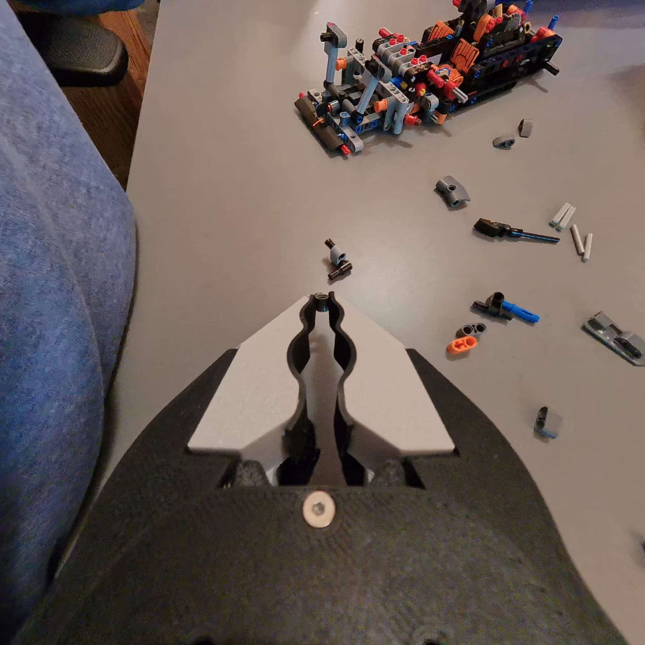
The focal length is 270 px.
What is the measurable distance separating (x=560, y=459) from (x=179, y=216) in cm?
29.1

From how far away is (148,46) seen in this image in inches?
20.73

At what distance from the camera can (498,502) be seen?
0.05 metres

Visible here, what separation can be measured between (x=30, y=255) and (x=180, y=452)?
0.12 m

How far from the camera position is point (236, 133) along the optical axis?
24.2 cm

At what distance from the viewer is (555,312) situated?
0.18 m

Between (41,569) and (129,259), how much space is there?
16.2 centimetres

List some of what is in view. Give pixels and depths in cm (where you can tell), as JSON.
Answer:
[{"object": "half-built model", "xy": [429, 77], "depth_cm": 21.8}, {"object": "black connector", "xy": [497, 304], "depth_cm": 17.2}, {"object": "rod", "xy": [513, 233], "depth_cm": 19.3}, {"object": "small dark bush", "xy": [321, 300]}]

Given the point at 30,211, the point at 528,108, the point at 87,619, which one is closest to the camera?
the point at 87,619

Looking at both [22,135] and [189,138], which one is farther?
[189,138]

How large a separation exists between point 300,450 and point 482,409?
106 millimetres

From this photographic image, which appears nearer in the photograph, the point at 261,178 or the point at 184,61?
the point at 261,178

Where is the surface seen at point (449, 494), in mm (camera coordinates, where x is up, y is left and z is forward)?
(-35, -26, 55)

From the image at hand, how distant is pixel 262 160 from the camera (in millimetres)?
230

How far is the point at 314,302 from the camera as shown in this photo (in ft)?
0.41

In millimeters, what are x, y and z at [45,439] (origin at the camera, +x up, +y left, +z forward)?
(-49, 117, 114)

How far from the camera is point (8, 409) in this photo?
0.337 ft

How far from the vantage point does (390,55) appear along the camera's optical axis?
0.22 m
